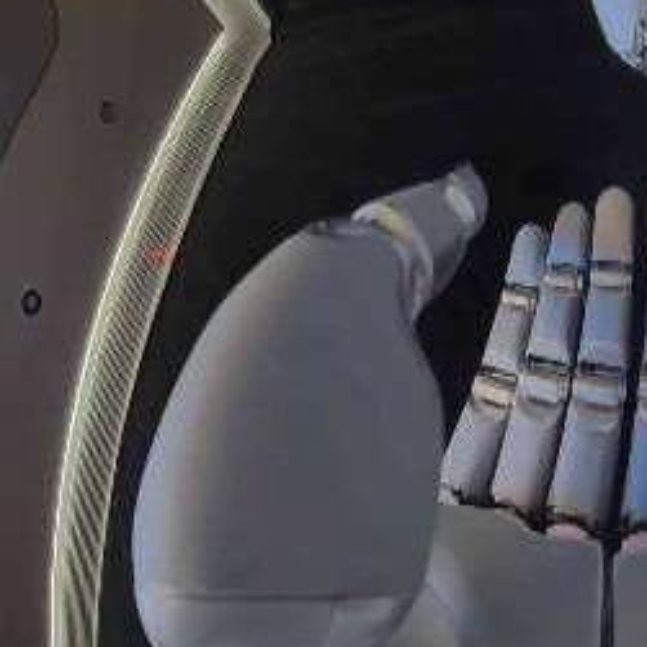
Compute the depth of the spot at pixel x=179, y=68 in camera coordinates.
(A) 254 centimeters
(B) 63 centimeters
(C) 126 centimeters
C

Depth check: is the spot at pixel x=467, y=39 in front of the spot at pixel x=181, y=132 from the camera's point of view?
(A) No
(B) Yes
B

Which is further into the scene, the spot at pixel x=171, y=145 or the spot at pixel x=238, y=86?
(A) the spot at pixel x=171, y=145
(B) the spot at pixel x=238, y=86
B

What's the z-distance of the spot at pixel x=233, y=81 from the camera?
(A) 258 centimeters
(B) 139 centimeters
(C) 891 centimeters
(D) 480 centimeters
B

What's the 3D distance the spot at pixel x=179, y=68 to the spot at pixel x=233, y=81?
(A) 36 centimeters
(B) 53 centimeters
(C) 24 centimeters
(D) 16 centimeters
C

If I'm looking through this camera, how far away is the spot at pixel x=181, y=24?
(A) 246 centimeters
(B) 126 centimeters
B

